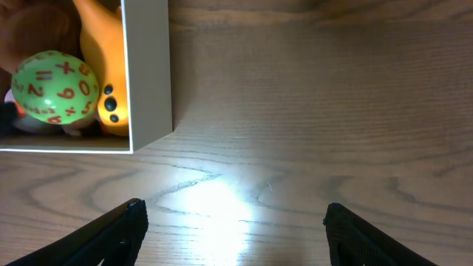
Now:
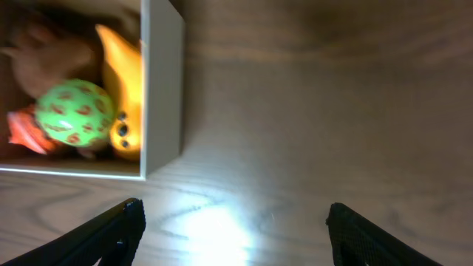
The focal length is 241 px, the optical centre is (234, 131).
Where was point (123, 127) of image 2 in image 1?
[111, 101]
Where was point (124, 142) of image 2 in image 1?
[113, 117]
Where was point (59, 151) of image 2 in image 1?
[43, 130]
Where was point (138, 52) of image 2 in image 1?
[118, 18]
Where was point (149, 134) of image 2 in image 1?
[135, 105]
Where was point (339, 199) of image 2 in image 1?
[338, 168]
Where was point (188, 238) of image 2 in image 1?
[187, 213]
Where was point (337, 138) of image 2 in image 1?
[336, 105]
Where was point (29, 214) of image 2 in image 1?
[24, 196]
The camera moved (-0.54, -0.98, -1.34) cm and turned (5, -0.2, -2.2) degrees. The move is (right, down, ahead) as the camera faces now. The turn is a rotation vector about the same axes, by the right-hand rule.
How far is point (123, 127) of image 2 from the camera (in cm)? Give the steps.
In image 1: (111, 101)
Lens distortion: small
Corrected for the turn = (111, 101) rotated by (-5, 0.2, 2.2) degrees = (114, 118)
Parallax in x = 114 - 123 = -9 px, too small to triangulate
Depth by eye ≈ 25.2 cm
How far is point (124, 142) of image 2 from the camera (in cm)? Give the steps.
In image 1: (113, 117)
Lens distortion: small
Corrected for the turn = (113, 117) rotated by (-5, 0.2, 2.2) degrees = (115, 133)
Parallax in x = 115 - 124 = -9 px, too small to triangulate
Depth by eye ≈ 25.2 cm
